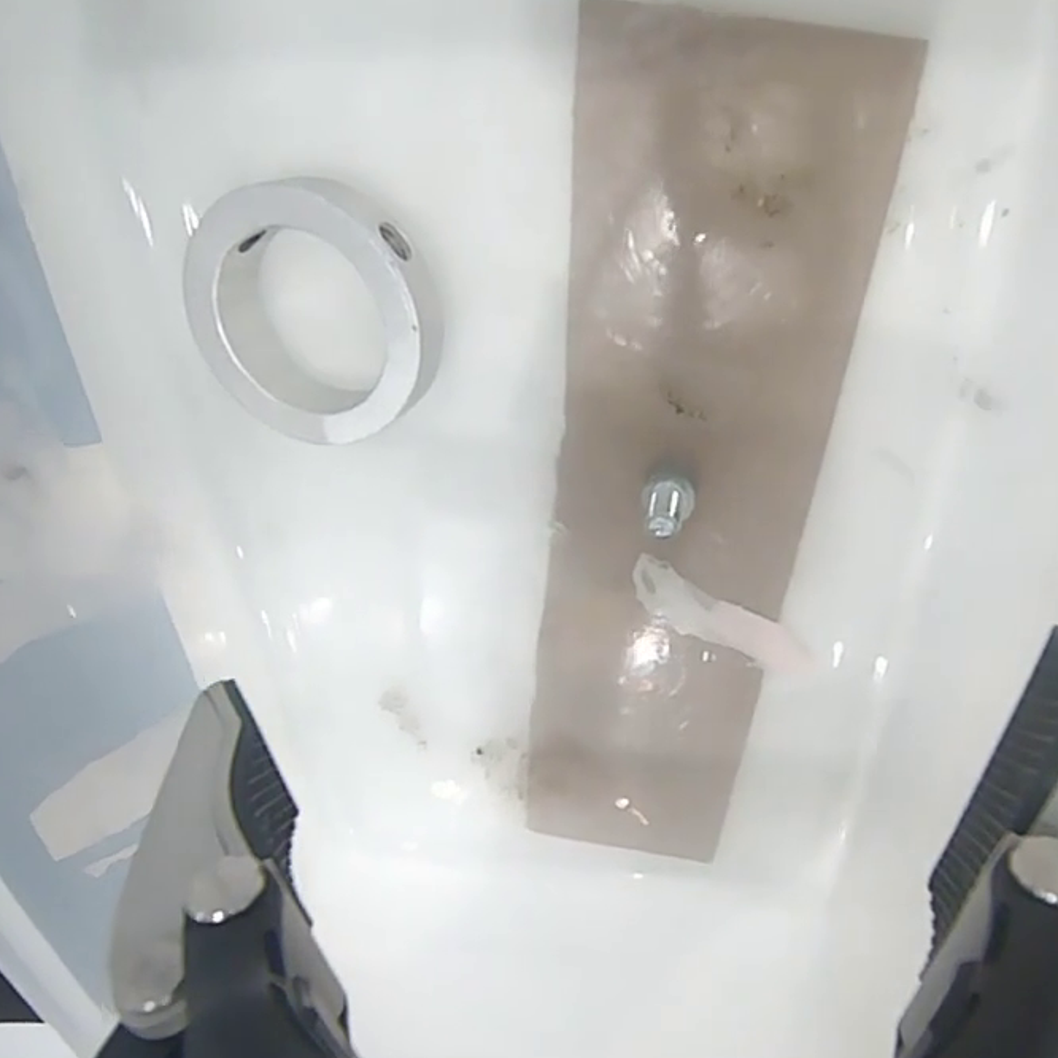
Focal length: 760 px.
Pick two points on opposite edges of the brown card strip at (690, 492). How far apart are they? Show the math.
Real span ≈ 21.4 cm
Opposite edges: (643, 848), (754, 18)
Span in the image = √((754 − 643)² + (848 − 18)²) = 837 px
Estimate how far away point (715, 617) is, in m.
0.20
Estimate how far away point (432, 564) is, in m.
0.20
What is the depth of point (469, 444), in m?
0.17
